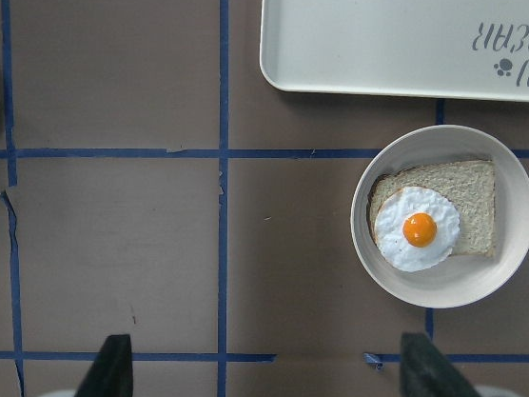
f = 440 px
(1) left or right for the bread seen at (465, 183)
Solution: Right
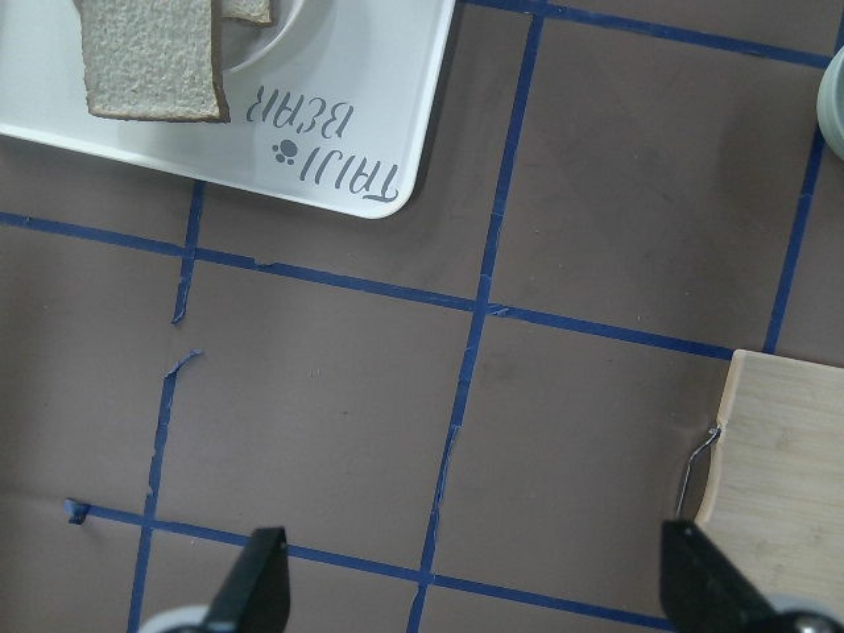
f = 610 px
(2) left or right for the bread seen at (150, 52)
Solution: Left
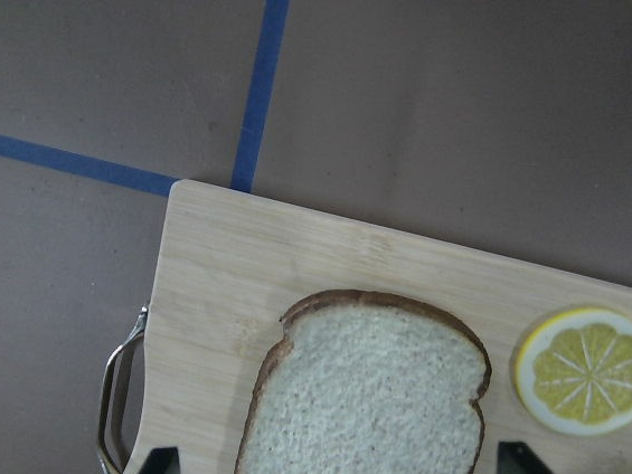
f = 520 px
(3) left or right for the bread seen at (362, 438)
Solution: Right
